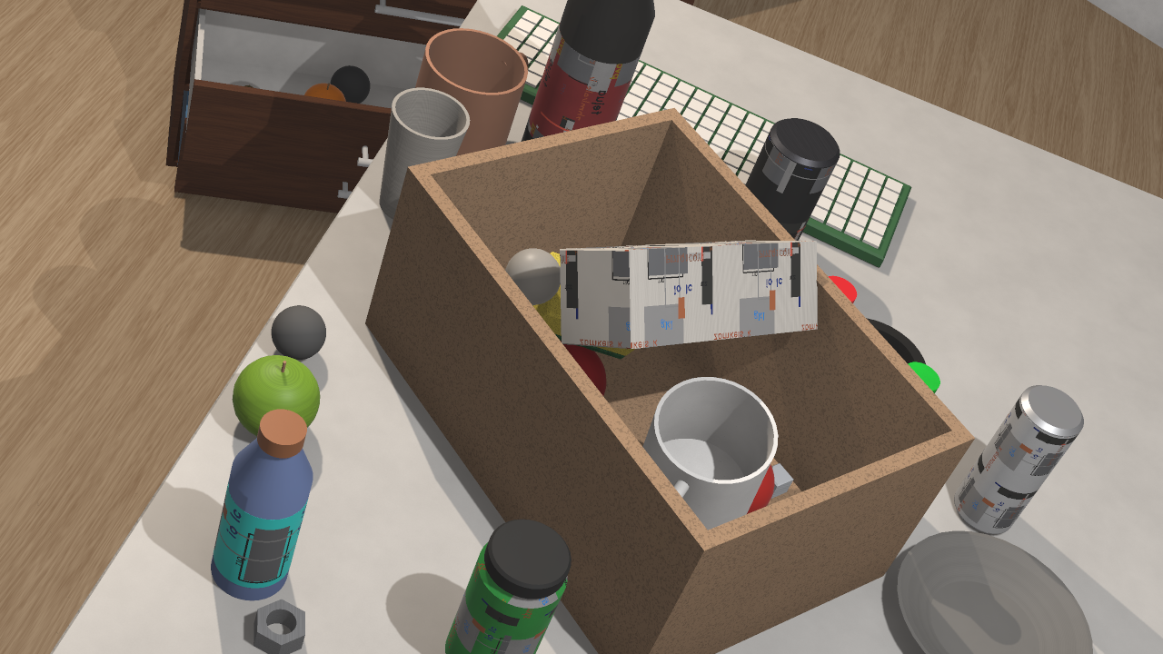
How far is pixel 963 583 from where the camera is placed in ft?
4.504

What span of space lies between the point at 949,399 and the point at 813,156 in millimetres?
247

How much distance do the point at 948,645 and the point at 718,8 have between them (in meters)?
2.062

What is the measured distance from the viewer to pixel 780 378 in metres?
1.382

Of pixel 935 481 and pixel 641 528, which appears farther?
pixel 935 481

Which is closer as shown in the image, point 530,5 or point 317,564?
point 317,564

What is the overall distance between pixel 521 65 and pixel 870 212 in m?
0.381

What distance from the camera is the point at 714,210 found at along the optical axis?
139.7cm

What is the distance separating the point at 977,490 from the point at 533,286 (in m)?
0.412

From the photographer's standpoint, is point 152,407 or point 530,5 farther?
point 152,407

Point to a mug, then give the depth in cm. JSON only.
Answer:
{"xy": [713, 446], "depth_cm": 131.6}

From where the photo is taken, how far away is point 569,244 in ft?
4.794

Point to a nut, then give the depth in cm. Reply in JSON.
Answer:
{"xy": [284, 618], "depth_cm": 117.1}

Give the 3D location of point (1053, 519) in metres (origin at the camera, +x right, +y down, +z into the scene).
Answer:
(0.400, 0.163, 1.459)

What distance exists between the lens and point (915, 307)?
1.606 metres

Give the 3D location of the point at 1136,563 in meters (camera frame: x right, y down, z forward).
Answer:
(0.466, 0.199, 1.449)

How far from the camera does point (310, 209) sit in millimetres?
2503

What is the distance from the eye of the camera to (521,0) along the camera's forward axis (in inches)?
70.01

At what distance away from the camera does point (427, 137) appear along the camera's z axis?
141.4 centimetres
